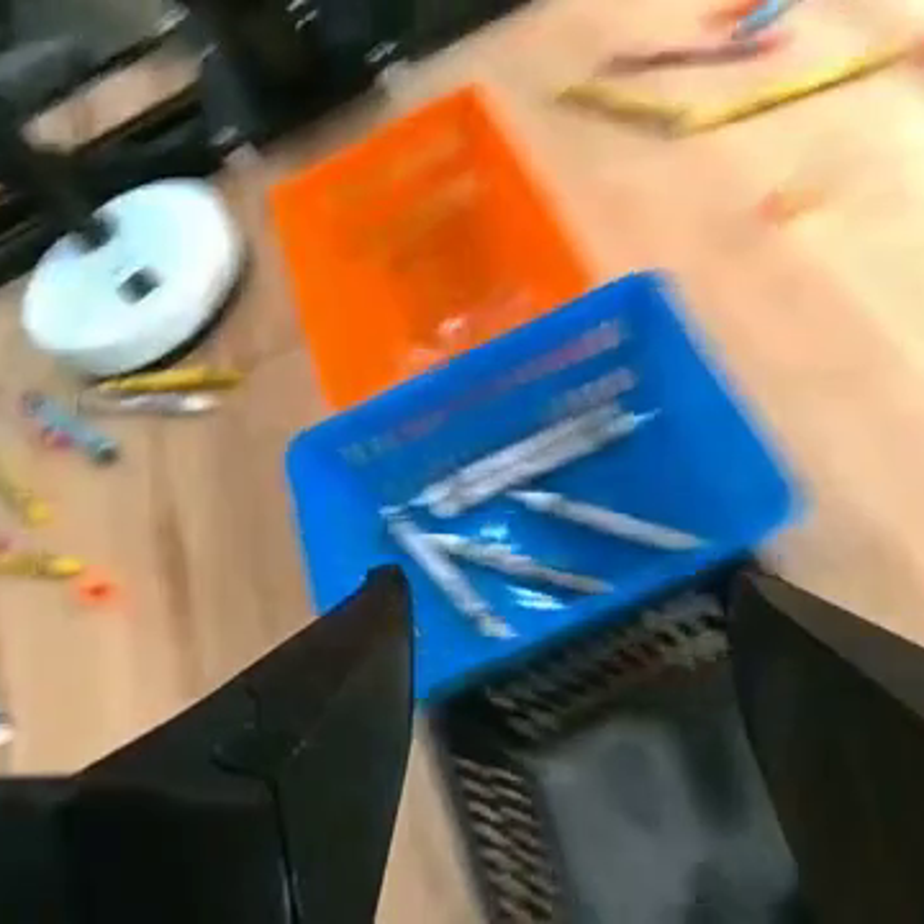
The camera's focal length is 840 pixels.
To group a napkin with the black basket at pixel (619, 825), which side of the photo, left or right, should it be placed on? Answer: Right.
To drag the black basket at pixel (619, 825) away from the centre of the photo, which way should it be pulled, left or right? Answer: Right.
